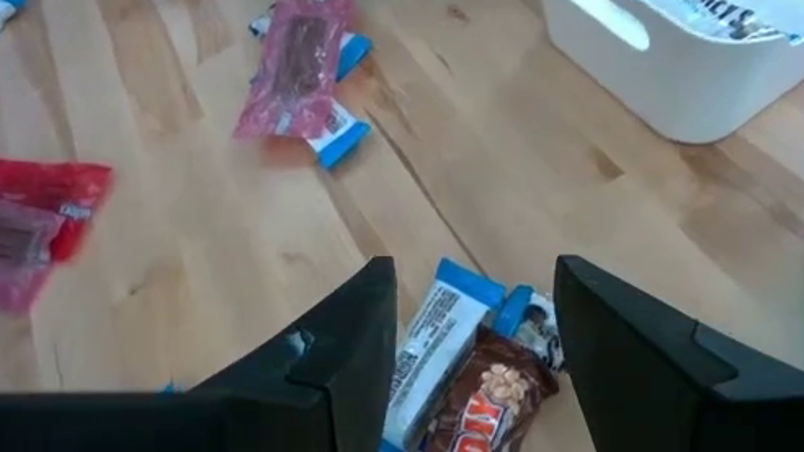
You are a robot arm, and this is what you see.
1. To push the white tray at pixel column 693, row 80 aside, should the gripper travel along the right or left part of the frame?
A. left
B. right
B.
2. Pushing the white tray at pixel column 693, row 80 leftward: does that bring it nearer the image centre?
A. no
B. yes
B.
